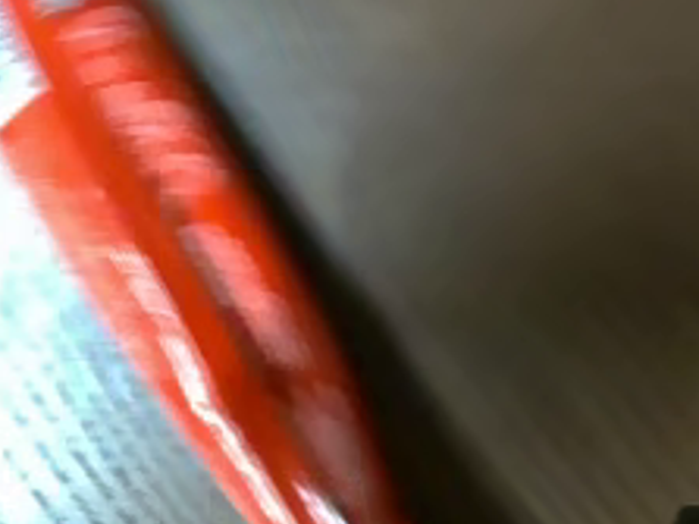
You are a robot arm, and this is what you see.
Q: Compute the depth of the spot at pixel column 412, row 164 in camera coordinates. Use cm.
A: 14.4 centimeters or so.
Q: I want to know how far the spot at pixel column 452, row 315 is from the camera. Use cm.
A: Around 14.7 centimeters.
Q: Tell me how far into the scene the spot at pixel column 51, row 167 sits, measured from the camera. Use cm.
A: Roughly 14.2 centimeters.
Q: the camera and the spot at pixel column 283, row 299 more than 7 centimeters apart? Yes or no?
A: Yes
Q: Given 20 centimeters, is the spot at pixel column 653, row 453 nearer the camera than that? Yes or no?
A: Yes
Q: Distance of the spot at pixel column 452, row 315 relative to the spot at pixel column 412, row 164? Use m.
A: Close to 0.022 meters.
